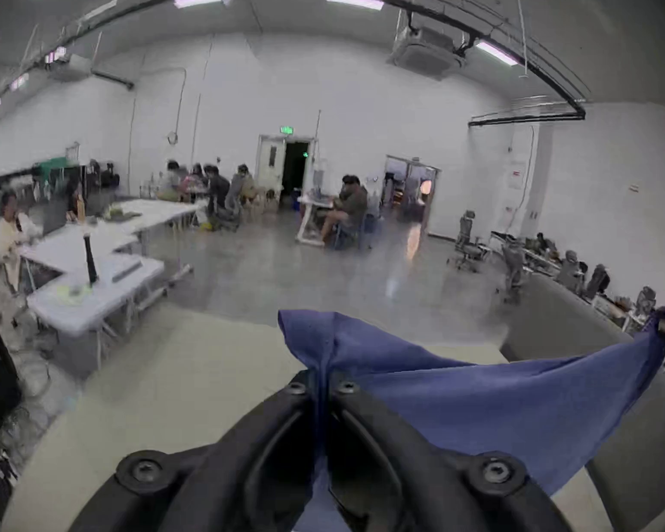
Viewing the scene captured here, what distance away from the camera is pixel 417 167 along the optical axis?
663.1 centimetres

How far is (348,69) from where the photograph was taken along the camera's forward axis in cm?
530.8

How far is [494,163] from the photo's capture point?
6.401 metres

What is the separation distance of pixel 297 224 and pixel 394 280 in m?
2.954

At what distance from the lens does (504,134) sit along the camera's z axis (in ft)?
19.777

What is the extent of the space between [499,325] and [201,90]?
8.527m

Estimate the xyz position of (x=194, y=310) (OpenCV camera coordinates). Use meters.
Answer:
(-1.195, 0.389, 1.893)

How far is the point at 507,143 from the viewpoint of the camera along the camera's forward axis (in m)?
6.124

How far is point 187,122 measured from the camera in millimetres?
5408

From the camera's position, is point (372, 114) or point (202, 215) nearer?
point (202, 215)

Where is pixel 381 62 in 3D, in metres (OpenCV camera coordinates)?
(1.478, -5.690, 5.252)

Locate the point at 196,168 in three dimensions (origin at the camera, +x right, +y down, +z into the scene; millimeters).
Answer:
(-3491, -2535, 5372)

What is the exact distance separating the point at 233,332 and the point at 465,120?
320.46 inches

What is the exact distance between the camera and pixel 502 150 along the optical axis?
623.3 cm

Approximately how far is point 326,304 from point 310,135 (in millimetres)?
5247

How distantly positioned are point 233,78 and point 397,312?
710.6 cm

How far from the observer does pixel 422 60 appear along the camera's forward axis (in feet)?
8.703

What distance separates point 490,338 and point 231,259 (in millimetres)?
3344

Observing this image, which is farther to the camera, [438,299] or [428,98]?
[428,98]

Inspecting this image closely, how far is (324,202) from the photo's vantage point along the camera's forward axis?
13.405 ft

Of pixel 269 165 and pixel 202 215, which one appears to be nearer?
pixel 202 215
